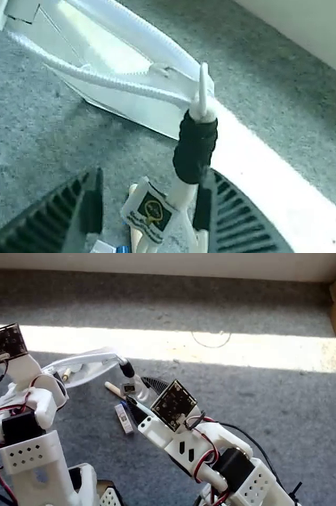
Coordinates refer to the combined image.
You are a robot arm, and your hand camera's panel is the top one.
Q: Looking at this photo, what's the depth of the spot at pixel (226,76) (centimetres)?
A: 46.3 centimetres
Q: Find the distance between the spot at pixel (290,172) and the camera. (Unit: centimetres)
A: 38.6 centimetres
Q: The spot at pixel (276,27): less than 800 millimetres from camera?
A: yes
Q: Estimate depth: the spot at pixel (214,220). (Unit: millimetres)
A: 104 millimetres
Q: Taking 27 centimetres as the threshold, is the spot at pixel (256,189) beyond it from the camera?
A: yes
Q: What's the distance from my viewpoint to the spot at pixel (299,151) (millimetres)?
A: 406 millimetres
